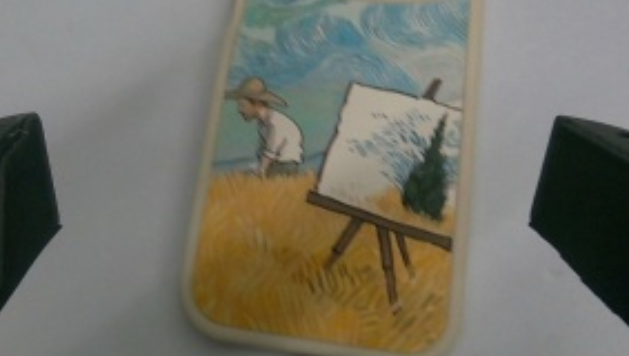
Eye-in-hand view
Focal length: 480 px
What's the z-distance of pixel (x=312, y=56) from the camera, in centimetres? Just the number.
15.0
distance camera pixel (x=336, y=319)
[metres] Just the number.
0.137
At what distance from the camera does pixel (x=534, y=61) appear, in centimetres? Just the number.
17.1
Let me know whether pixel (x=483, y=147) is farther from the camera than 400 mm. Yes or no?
no
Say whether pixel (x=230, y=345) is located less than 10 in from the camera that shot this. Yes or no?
yes
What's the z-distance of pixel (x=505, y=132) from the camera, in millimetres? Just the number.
165
